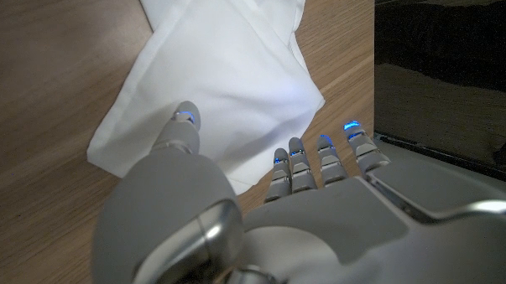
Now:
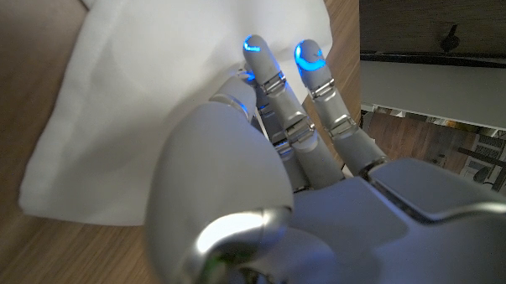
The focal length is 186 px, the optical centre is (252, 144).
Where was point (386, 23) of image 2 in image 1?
[429, 119]
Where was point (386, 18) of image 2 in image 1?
[430, 113]
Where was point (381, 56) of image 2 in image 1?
[422, 149]
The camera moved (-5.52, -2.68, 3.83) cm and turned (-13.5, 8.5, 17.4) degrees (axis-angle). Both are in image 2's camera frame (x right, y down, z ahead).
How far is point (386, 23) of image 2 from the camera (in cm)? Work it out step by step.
Match in image 1: (429, 119)
Lens distortion: small, but non-square pixels can throw off triangulation
Estimated depth: about 138.2 cm
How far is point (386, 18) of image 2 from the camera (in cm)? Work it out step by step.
Match in image 1: (430, 113)
Lens distortion: small, but non-square pixels can throw off triangulation
Estimated depth: about 135.1 cm
